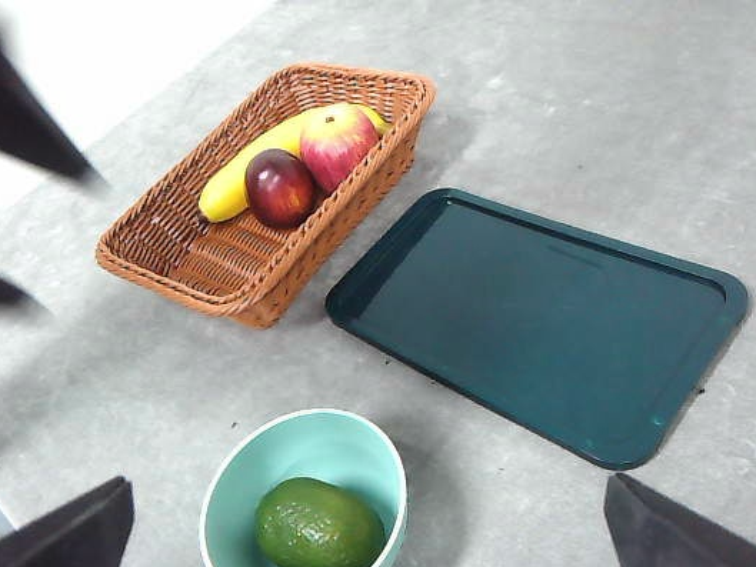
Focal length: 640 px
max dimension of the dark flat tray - 269 millimeters
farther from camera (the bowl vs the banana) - the banana
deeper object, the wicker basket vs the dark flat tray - the wicker basket
